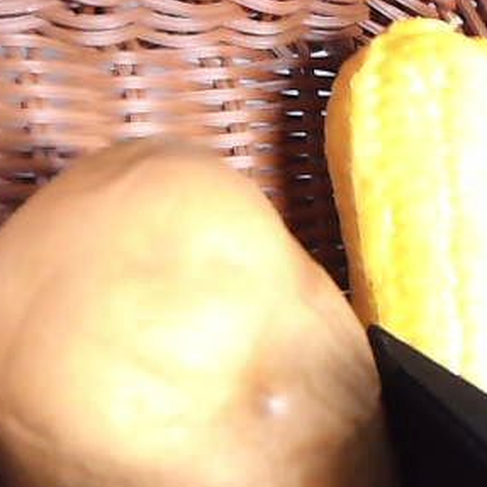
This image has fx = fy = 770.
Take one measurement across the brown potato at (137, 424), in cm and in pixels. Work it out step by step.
Physical span ≈ 5.2 cm
Endpoints: (11, 483), (358, 321)
Span in pixels = sqrt((358 - 11)^2 + (483 - 321)^2) = 383 px
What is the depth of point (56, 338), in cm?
8.9
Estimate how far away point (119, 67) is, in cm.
18.4
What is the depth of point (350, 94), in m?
0.178
